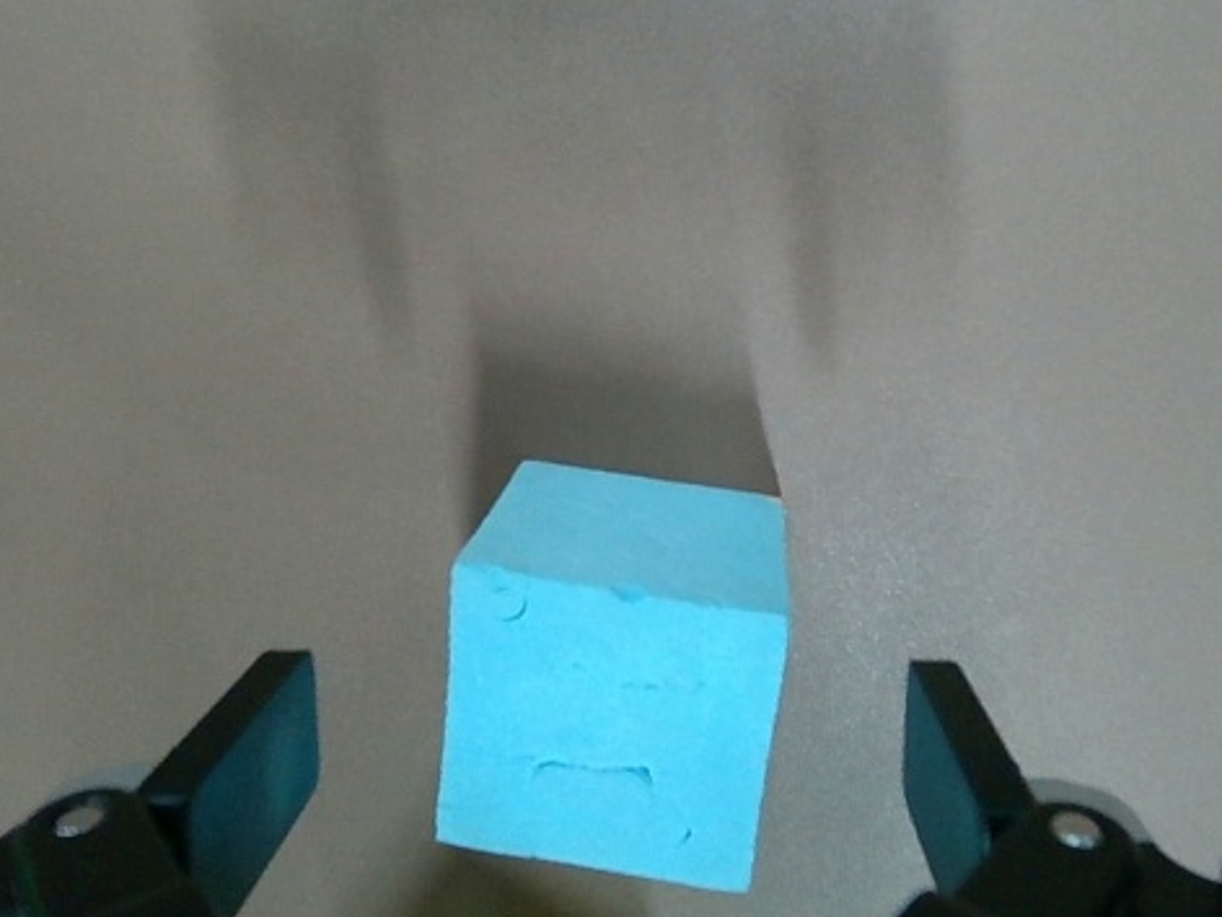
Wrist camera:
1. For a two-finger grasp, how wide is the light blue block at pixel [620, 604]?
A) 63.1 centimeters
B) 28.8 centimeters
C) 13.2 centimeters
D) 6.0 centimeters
D)
